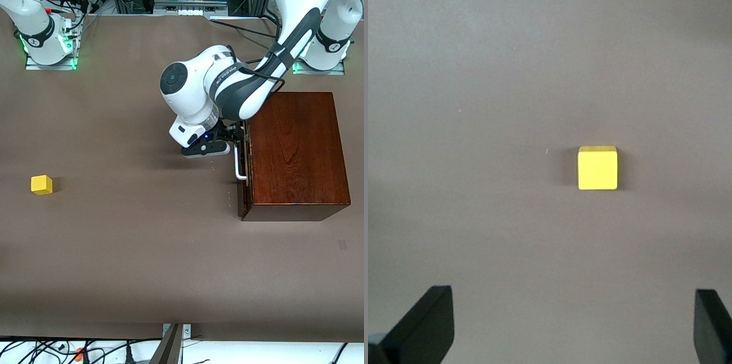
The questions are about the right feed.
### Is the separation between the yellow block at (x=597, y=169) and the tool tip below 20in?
yes

